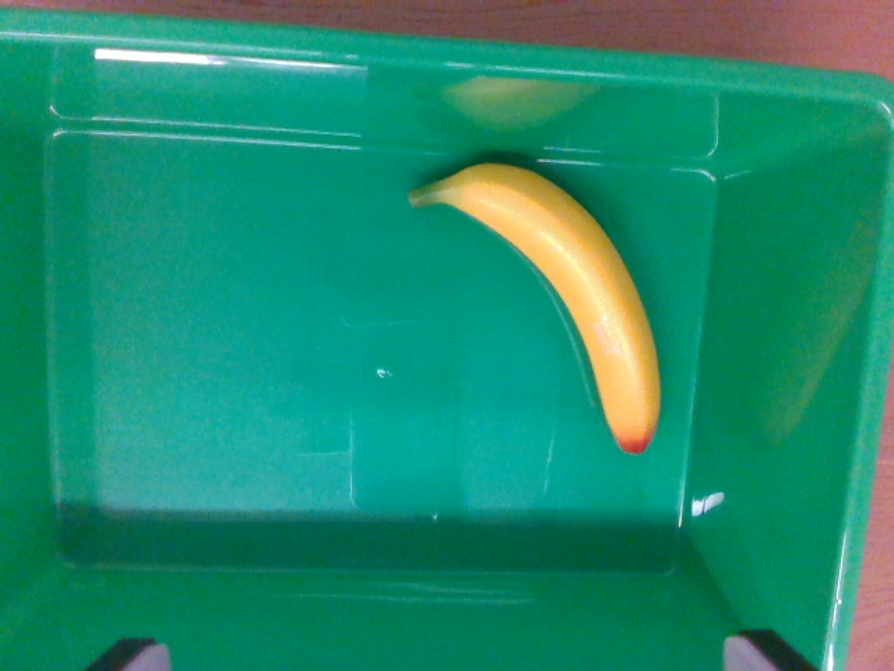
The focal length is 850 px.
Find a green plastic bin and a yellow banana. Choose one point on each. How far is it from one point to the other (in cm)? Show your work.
Green plastic bin: at (210, 350), depth ≈ 45.0 cm
Yellow banana: at (576, 287), depth ≈ 42.4 cm
Difference in the image plane ≈ 19.2 cm
Depth difference = 45.0 - 42.4 = 2.6 cm
Distance = √(difference in the image plane² + depth difference²) = √(19.2² + 2.6²) = 19.4 cm
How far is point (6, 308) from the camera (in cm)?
40.5
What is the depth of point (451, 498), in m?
0.475
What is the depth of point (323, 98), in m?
0.363
